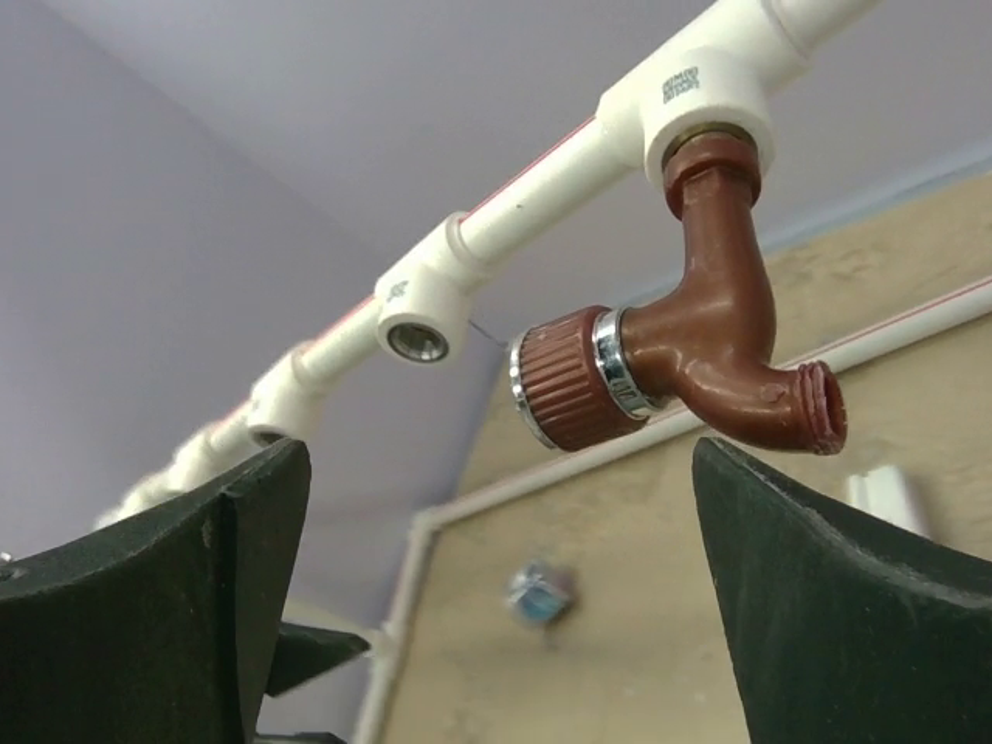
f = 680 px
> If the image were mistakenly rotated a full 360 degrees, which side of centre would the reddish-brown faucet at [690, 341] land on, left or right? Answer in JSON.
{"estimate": "right"}
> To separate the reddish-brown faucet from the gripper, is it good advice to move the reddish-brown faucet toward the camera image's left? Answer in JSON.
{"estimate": "no"}
